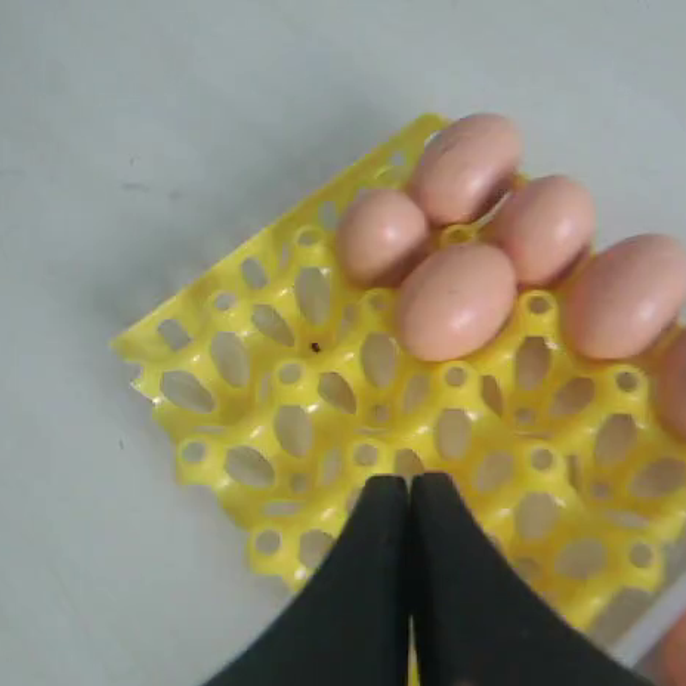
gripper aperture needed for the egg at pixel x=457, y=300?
5.1 centimeters

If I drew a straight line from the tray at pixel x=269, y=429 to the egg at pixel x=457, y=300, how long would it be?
9.0 centimeters

